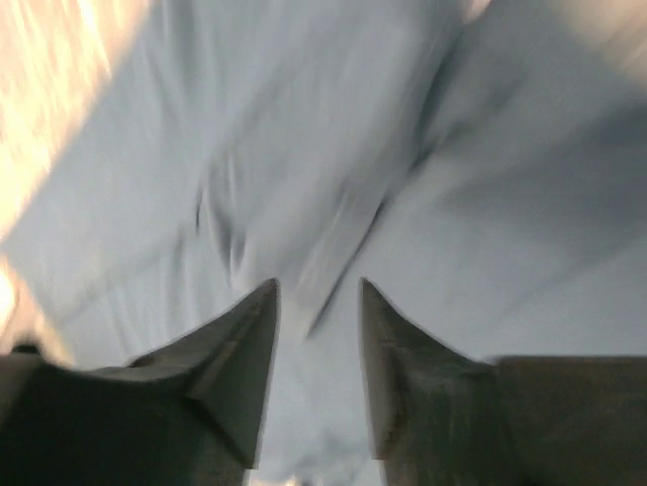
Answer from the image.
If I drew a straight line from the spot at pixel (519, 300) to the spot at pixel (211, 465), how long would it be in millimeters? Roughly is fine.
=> Around 149 mm.
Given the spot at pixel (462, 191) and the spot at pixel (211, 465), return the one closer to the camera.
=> The spot at pixel (211, 465).
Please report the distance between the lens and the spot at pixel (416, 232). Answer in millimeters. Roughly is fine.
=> Around 194 mm.
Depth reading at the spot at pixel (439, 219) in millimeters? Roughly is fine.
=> Around 185 mm.
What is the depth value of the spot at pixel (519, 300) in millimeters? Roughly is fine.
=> Around 177 mm.
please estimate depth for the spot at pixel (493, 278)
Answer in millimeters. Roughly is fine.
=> Around 180 mm.
